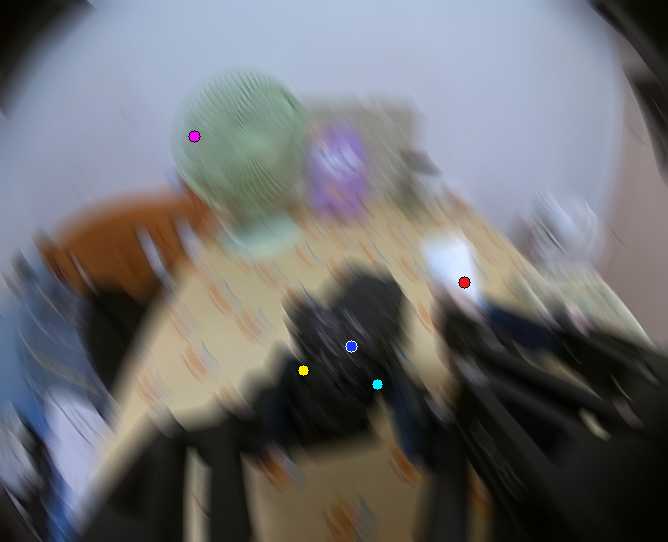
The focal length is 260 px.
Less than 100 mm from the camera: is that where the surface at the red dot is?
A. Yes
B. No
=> B. No
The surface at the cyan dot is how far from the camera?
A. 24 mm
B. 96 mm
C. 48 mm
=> B. 96 mm
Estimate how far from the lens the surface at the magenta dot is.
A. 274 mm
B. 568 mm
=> A. 274 mm
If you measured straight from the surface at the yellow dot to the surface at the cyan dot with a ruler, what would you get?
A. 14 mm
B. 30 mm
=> B. 30 mm
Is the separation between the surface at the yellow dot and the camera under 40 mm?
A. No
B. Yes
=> A. No
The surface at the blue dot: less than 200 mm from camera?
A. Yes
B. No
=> A. Yes
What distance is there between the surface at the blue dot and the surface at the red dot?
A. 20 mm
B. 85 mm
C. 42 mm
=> B. 85 mm
